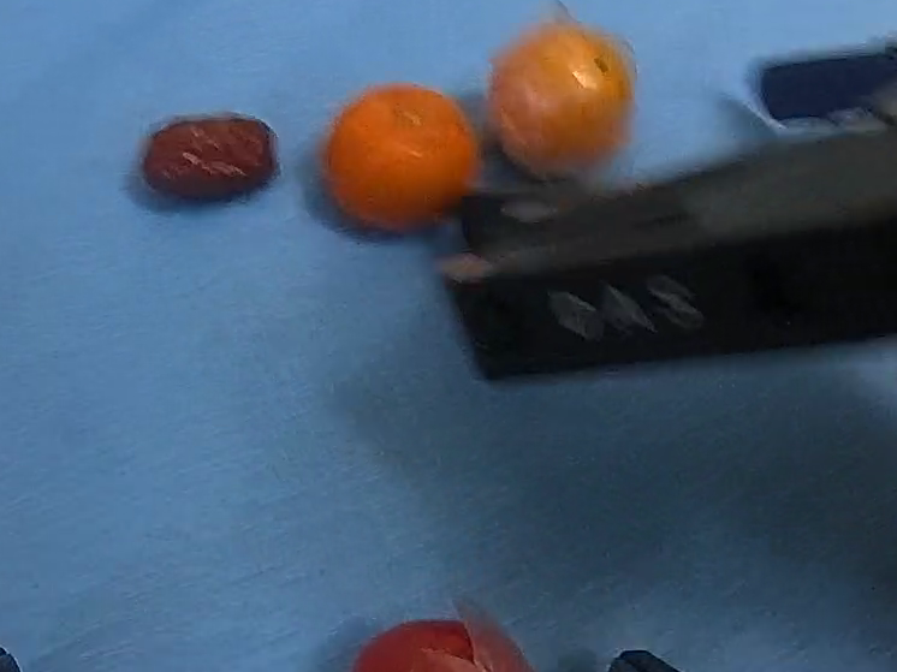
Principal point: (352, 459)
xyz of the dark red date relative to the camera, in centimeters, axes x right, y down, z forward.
(-2.6, -6.8, 20.5)

